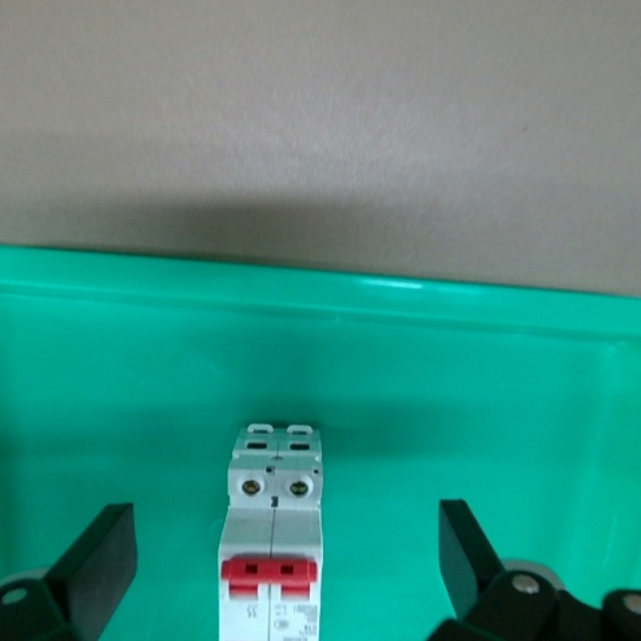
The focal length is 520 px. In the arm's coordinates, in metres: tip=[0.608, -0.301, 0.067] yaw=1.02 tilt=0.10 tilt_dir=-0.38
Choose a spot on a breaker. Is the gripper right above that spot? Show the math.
Breaker: at (274, 548)
Spot straight below the gripper: (290, 458)
Gap right in the picture ≈ -0.005 m
Gap up in the picture ≈ -0.018 m
Picture right, in the arm's axes = (cos(yaw), sin(yaw)) = (cos(1.02), sin(1.02)) = (0.523, 0.852)
Picture up, in the arm's axes = (-sin(yaw), cos(yaw)) = (-0.852, 0.523)
Move = gap right × picture right + gap up × picture up = -0.005 × (0.523, 0.852) + (-0.018) × (-0.852, 0.523) = (0.013, -0.014) m
Goal = tip + move = (0.608, -0.301) + (0.013, -0.014) = (0.621, -0.315) m
Distance to move = √(0.013² + (-0.014)²) = 0.019 m
Lined up (within 0.02 m)? 0.019 < 0.02, so yes
